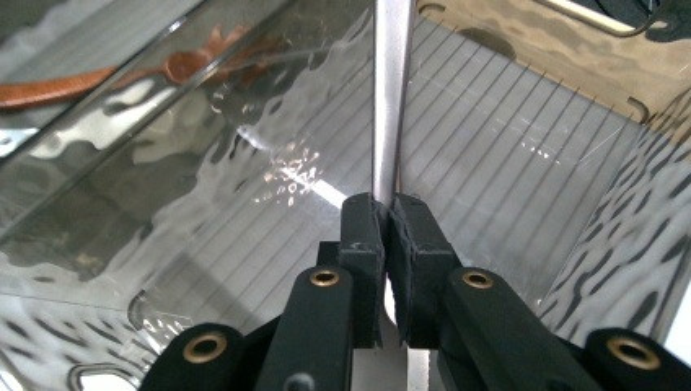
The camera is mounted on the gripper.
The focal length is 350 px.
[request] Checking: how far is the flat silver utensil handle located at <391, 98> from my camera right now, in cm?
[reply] 8.3 cm
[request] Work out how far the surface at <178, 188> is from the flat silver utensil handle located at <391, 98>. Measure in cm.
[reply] 10.4 cm
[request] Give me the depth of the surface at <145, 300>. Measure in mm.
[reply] 164 mm
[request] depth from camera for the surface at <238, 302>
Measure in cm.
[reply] 16.3 cm
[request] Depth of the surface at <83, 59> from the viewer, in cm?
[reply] 22.3 cm
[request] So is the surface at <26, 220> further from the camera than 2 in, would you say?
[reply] yes
